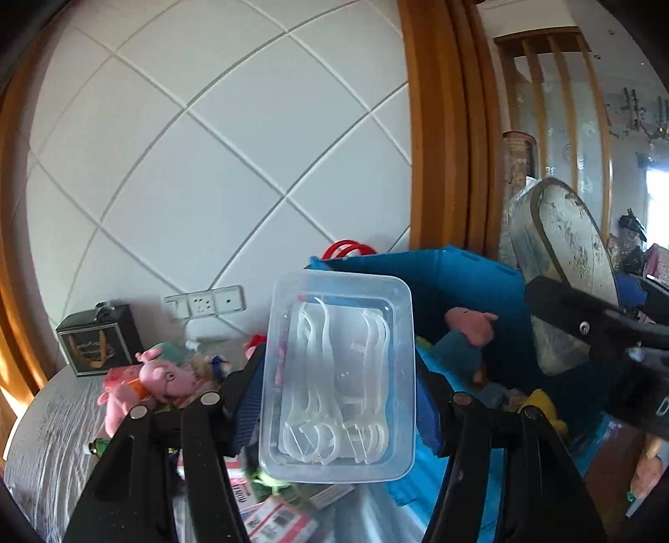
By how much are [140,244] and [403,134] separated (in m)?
0.961

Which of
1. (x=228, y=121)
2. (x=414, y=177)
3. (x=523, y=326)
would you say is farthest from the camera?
(x=414, y=177)

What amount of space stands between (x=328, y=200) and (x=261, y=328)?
476 mm

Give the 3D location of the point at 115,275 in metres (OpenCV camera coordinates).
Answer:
(-0.664, -0.015, 0.576)

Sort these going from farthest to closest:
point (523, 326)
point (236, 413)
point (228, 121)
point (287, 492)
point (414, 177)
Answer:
point (414, 177), point (228, 121), point (523, 326), point (287, 492), point (236, 413)

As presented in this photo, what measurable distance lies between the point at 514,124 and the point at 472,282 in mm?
1250

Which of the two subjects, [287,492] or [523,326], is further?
[523,326]

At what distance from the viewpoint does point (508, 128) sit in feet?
3.389

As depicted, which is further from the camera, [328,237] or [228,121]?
[328,237]

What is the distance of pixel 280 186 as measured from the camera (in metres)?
0.725

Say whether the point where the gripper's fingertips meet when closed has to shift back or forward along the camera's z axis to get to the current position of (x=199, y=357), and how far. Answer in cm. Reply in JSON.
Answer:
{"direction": "forward", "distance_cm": 40.5}

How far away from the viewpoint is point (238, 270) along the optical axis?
74.8cm

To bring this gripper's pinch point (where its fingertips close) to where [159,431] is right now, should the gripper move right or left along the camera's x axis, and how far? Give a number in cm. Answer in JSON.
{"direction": "left", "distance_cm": 5.8}

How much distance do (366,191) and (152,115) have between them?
743 mm

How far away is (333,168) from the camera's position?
769 millimetres

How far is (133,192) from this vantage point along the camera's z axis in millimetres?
538

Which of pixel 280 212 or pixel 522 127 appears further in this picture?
pixel 522 127

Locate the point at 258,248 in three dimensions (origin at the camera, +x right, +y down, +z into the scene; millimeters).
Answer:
(-229, -99, 754)

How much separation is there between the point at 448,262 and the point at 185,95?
910 mm

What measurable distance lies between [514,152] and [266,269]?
49.96 inches

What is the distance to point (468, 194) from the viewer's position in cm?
87.2

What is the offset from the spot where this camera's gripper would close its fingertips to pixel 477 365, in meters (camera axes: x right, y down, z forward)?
(0.281, 0.131, 0.298)

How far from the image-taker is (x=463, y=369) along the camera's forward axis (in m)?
0.429

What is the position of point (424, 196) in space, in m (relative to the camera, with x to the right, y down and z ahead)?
(0.311, -0.291, 0.812)

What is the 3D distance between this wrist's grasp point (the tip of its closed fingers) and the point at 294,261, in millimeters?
702

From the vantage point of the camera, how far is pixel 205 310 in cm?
73.6

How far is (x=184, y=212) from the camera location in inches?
24.76
